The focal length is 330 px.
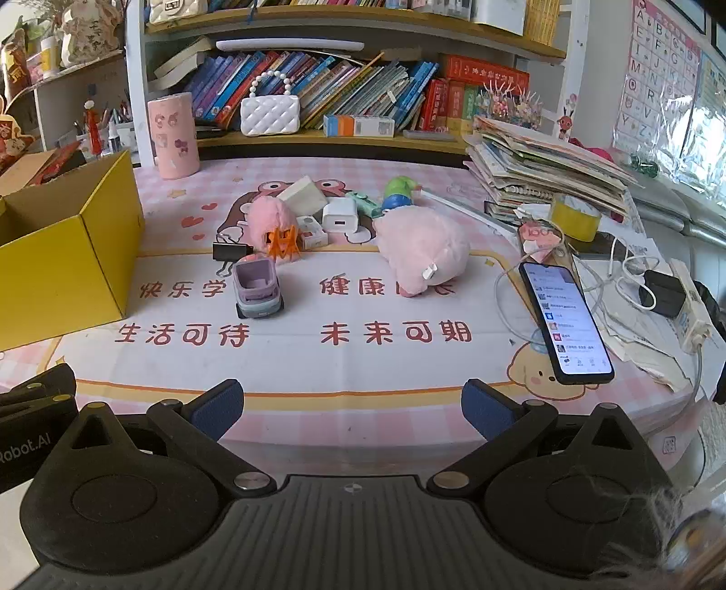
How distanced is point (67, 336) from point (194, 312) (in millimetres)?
153

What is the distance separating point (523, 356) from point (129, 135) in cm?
101.1

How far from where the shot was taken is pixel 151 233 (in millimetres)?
414

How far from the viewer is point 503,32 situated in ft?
1.592

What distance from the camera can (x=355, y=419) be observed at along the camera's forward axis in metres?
0.235

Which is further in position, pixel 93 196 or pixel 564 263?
pixel 564 263

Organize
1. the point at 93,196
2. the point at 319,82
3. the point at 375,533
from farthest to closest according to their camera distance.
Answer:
1. the point at 319,82
2. the point at 93,196
3. the point at 375,533

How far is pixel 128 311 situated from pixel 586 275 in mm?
557

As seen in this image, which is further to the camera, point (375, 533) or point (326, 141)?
point (326, 141)

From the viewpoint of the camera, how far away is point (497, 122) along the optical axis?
56.3cm

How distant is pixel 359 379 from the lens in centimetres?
26.3

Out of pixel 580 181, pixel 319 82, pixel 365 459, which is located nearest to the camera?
pixel 365 459

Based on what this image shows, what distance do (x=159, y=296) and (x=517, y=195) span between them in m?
0.560

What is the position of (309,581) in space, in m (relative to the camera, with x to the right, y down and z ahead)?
(-0.006, 0.038, 0.034)

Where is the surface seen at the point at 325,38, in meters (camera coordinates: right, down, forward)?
(-0.053, -0.561, 0.564)

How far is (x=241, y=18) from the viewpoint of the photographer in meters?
0.497

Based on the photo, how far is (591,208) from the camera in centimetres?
44.3

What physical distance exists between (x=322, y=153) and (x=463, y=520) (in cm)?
73.5

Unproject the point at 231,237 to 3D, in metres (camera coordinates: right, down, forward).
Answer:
(-0.152, -0.081, 0.408)

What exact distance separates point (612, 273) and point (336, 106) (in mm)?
641

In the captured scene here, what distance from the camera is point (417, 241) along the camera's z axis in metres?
0.308

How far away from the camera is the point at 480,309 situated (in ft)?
1.092
